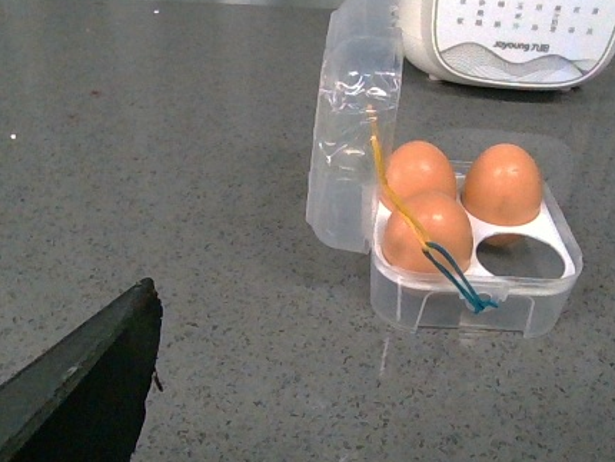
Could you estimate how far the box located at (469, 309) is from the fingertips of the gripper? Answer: around 7.0 inches
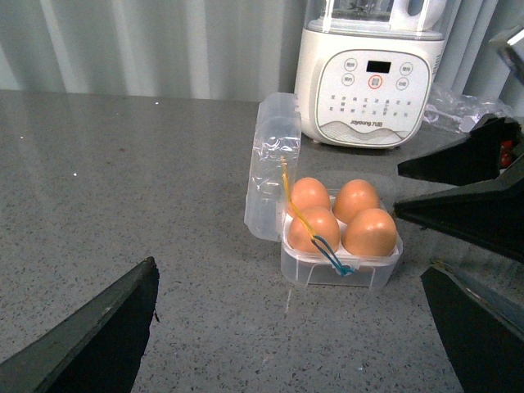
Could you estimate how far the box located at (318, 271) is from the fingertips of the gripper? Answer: around 6.8 inches
